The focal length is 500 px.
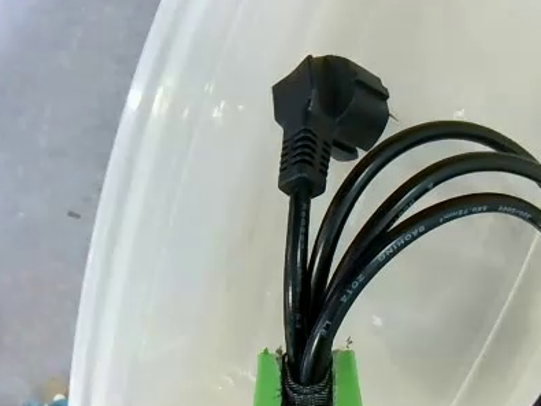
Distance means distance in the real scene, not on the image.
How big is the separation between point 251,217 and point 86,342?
10.9cm

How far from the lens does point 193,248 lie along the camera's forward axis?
0.224 m

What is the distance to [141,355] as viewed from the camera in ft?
0.680

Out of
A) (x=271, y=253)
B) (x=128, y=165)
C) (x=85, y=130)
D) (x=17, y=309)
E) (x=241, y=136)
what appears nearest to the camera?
(x=128, y=165)

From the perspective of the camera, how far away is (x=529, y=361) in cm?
22.8

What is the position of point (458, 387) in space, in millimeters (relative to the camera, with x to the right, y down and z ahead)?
(100, 97, 239)

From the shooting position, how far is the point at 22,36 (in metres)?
1.334

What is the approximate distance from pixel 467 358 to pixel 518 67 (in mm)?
152

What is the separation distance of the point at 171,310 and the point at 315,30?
151 mm

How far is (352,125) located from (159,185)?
7.6 cm

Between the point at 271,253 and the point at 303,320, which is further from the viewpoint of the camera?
the point at 271,253

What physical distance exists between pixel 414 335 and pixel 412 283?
0.028m

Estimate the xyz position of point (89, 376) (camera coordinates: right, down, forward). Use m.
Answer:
(-0.071, 0.065, 0.176)

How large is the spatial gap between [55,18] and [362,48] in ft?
4.387

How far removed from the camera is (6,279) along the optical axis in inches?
56.89

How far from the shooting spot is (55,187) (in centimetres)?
134.6

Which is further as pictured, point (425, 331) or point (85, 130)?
point (85, 130)

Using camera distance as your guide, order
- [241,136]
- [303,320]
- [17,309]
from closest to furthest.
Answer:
[303,320] < [241,136] < [17,309]

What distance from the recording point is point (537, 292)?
0.736 ft

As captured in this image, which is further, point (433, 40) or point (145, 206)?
point (433, 40)

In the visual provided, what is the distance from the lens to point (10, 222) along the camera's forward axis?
4.629ft

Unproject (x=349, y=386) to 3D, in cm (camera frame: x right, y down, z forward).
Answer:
(2.1, 4.8, 12.3)

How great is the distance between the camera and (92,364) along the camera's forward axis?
17.7 cm
